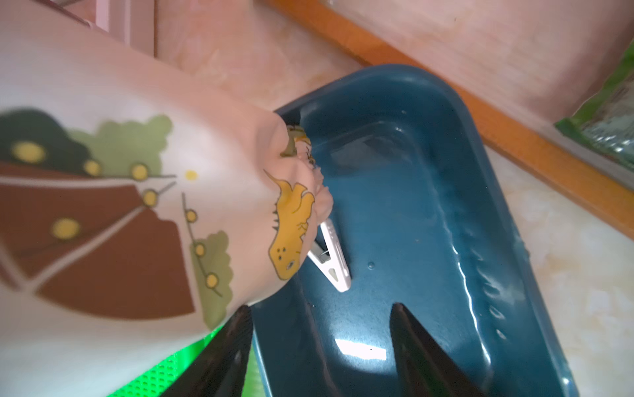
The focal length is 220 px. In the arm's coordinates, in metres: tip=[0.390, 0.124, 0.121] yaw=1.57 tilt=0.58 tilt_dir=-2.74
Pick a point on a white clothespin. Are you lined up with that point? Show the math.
White clothespin: at (334, 260)
Where the gripper would land: (349, 261)
Offset right in the picture ≈ -0.010 m
Offset up in the picture ≈ 0.002 m
Picture right, in the arm's axes = (cos(yaw), sin(yaw)) = (cos(1.57), sin(1.57)) = (0.001, 1.000)
Picture up, in the arm's axes = (-sin(yaw), cos(yaw)) = (-1.000, 0.001)
Move = offset right × picture right + offset up × picture up = -0.010 × (0.001, 1.000) + 0.002 × (-1.000, 0.001) = (-0.002, -0.010) m
New position = tip + move = (0.390, 0.124) + (-0.002, -0.010) = (0.388, 0.114) m
Distance to move = √((-0.002)² + (-0.010)²) = 0.010 m
Lined up (within 0.02 m)? 0.010 < 0.02, so yes
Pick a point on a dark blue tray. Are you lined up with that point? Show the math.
Dark blue tray: at (480, 192)
Where the gripper would land: (349, 261)
Offset right in the picture ≈ 0.082 m
Offset up in the picture ≈ 0.052 m
Picture right, in the arm's axes = (cos(yaw), sin(yaw)) = (cos(1.57), sin(1.57)) = (0.001, 1.000)
Picture up, in the arm's axes = (-sin(yaw), cos(yaw)) = (-1.000, 0.001)
Move = offset right × picture right + offset up × picture up = 0.082 × (0.001, 1.000) + 0.052 × (-1.000, 0.001) = (-0.052, 0.082) m
New position = tip + move = (0.390, 0.124) + (-0.052, 0.082) = (0.338, 0.206) m
Distance to move = √((-0.052)² + 0.082²) = 0.097 m
Lined up (within 0.02 m)? 0.097 ≥ 0.02, so no
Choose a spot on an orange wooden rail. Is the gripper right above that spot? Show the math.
Orange wooden rail: at (514, 137)
Where the gripper would land: (349, 261)
Offset right in the picture ≈ 0.117 m
Offset up in the picture ≈ 0.089 m
Picture right, in the arm's axes = (cos(yaw), sin(yaw)) = (cos(1.57), sin(1.57)) = (0.001, 1.000)
Picture up, in the arm's axes = (-sin(yaw), cos(yaw)) = (-1.000, 0.001)
Move = offset right × picture right + offset up × picture up = 0.117 × (0.001, 1.000) + 0.089 × (-1.000, 0.001) = (-0.089, 0.117) m
New position = tip + move = (0.390, 0.124) + (-0.089, 0.117) = (0.301, 0.241) m
Distance to move = √((-0.089)² + 0.117²) = 0.147 m
Lined up (within 0.02 m)? 0.147 ≥ 0.02, so no
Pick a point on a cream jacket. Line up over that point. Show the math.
Cream jacket: at (206, 137)
Where the gripper would land: (349, 261)
Offset right in the picture ≈ -0.031 m
Offset up in the picture ≈ 0.065 m
Picture right, in the arm's axes = (cos(yaw), sin(yaw)) = (cos(1.57), sin(1.57)) = (0.001, 1.000)
Picture up, in the arm's axes = (-sin(yaw), cos(yaw)) = (-1.000, 0.001)
Move = offset right × picture right + offset up × picture up = -0.031 × (0.001, 1.000) + 0.065 × (-1.000, 0.001) = (-0.065, -0.031) m
New position = tip + move = (0.390, 0.124) + (-0.065, -0.031) = (0.325, 0.093) m
Distance to move = √((-0.065)² + (-0.031)²) = 0.072 m
Lined up already (within 0.02 m)? 0.072 ≥ 0.02, so no
